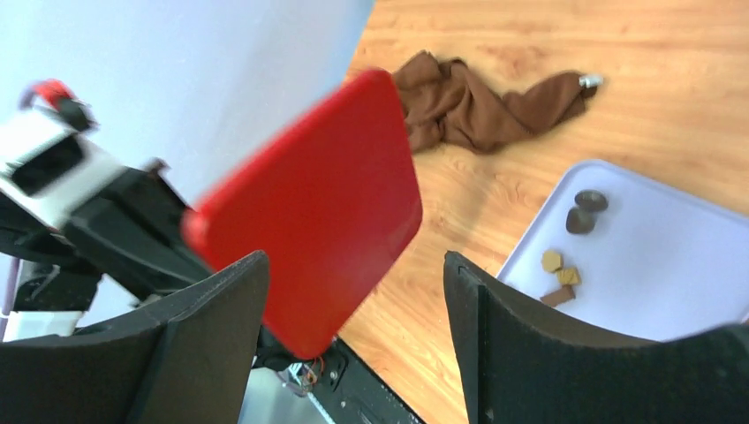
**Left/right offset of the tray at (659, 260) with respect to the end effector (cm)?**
31.9 cm to the right

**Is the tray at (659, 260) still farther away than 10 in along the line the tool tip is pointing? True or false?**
False

